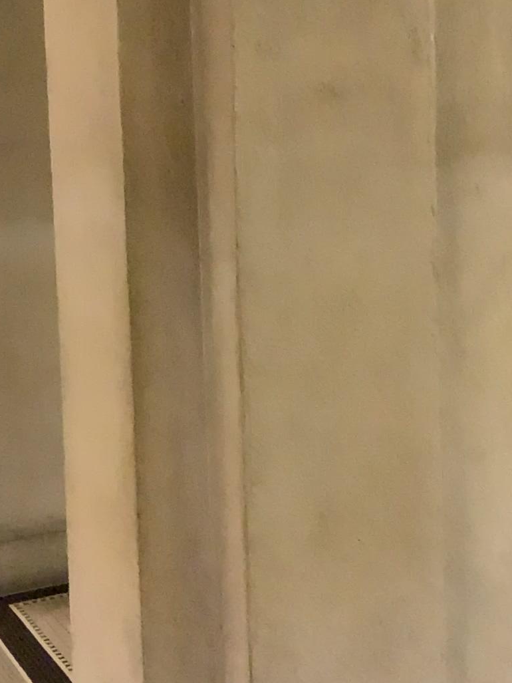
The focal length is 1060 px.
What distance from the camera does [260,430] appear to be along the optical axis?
7.55 ft

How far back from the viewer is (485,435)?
2725 mm

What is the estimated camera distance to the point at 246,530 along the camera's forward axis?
91.0 inches

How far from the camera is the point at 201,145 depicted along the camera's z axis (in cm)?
232

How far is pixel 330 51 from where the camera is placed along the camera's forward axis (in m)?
2.30

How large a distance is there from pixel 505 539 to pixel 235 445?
0.91 meters

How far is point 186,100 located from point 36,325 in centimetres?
258

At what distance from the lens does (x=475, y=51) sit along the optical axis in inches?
102

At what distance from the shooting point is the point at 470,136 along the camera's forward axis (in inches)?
103

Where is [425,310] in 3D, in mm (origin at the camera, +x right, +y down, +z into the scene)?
(400, -73, 2510)

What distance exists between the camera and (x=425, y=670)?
259 cm

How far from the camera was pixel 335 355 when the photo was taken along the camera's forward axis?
2.38 metres

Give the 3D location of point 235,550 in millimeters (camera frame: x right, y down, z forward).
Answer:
(-43, 449, 2312)

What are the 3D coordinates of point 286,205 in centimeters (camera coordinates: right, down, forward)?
(6, -29, 229)
